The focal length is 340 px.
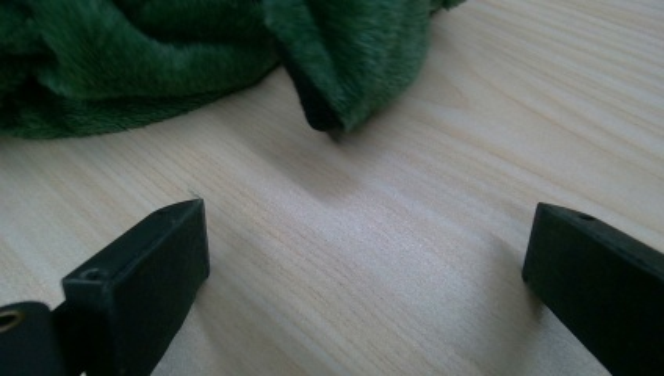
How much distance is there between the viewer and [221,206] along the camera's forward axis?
4.27 inches

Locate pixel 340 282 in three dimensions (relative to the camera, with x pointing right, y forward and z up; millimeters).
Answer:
(3, 97, -27)

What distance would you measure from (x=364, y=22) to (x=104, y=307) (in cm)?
8.6

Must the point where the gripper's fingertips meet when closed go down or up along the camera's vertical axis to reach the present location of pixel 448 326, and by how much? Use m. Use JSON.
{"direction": "down", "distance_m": 0.031}

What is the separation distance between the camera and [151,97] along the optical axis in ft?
0.397

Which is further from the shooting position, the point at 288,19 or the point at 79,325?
the point at 288,19

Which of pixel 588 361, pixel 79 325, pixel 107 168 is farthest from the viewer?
pixel 107 168

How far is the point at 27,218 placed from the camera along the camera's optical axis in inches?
4.18

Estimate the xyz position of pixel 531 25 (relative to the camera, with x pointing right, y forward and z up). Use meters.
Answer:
(0.088, 0.148, 0.071)

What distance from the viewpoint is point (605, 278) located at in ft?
0.204

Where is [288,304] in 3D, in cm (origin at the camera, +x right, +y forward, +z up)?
(-1.2, 9.5, -3.3)

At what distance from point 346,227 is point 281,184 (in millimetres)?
26

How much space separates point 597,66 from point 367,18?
0.354 ft

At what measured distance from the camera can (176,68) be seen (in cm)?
11.0

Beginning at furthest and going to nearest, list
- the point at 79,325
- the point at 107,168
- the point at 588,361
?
the point at 107,168 → the point at 588,361 → the point at 79,325

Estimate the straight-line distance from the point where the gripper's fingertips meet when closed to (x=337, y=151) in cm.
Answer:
2.1

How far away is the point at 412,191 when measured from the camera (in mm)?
111

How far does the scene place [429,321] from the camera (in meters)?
0.092

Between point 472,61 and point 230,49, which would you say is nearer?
point 230,49

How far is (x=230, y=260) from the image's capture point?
100 millimetres

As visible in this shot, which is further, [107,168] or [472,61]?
[472,61]

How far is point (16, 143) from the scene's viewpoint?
0.120m

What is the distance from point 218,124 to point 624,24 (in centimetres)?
17.7

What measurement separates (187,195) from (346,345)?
6.7 centimetres

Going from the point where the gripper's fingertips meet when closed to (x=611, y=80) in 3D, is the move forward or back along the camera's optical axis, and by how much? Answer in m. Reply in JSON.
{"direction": "forward", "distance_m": 0.021}

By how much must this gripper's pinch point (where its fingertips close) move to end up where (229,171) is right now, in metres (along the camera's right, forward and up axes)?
(-0.043, 0.002, 0.012)
